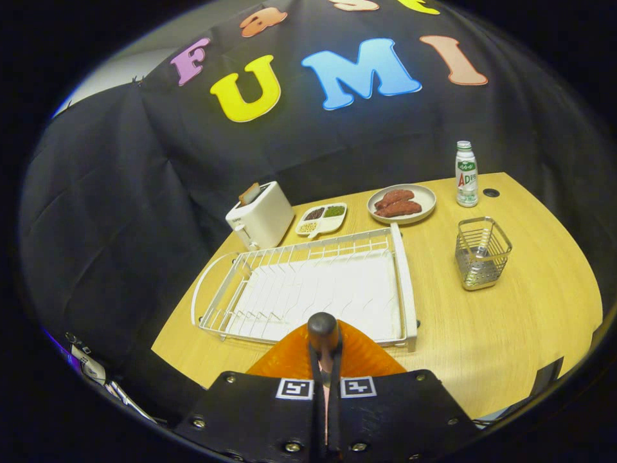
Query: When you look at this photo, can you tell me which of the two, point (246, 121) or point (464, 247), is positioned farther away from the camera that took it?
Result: My answer is point (246, 121).
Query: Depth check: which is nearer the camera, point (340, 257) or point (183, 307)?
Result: It looks like point (340, 257) is nearer.
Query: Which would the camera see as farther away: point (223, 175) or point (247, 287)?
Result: I'd go with point (223, 175).
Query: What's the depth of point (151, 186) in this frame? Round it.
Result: Point (151, 186) sits about 79 centimeters away.
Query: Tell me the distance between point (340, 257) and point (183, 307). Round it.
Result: Roughly 52 centimeters in a straight line.
